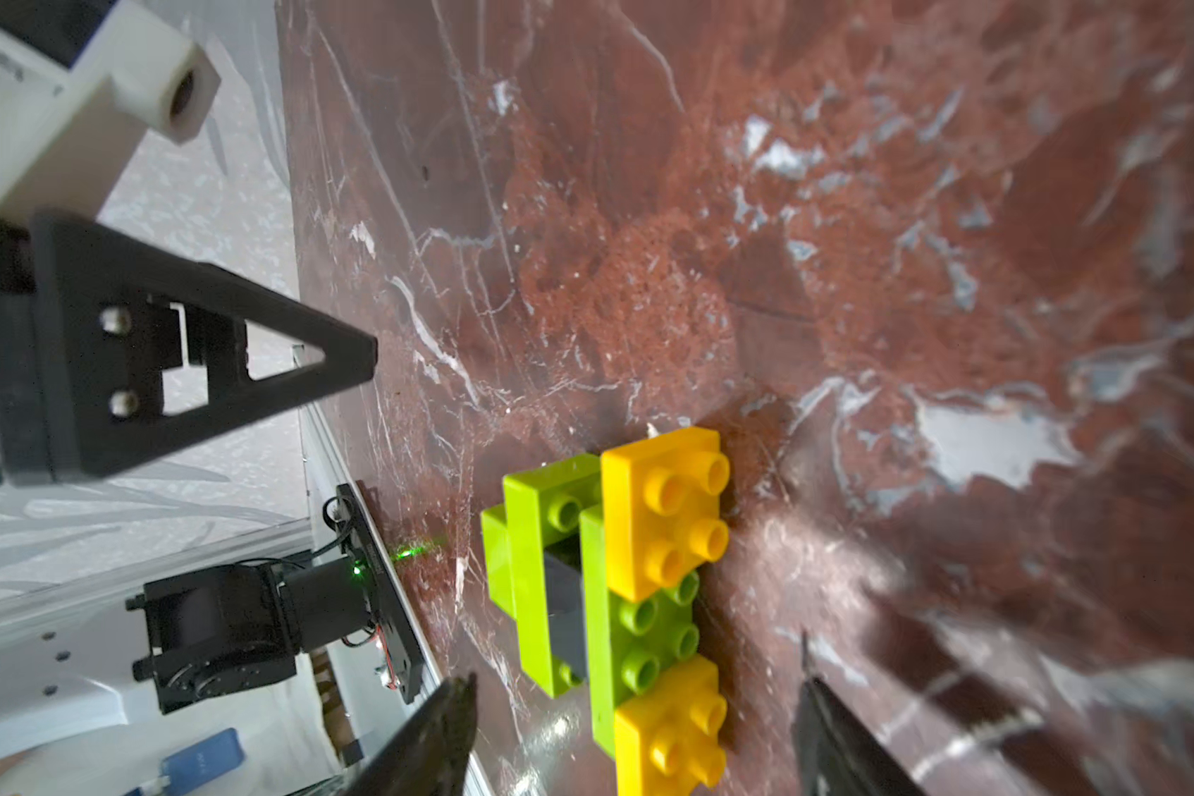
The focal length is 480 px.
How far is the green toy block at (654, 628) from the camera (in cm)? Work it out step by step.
Actual size ≈ 3.0 cm
Endpoints: (587, 632), (695, 626)
Apparent size = √((695 − 587)² + (632 − 626)²) = 108 px
Distance = focal length × actual size ÷ apparent size = 480 × 3.0 ÷ 108 = 13.3 cm
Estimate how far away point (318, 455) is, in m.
0.57
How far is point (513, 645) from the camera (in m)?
0.24
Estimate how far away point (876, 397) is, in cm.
9.1
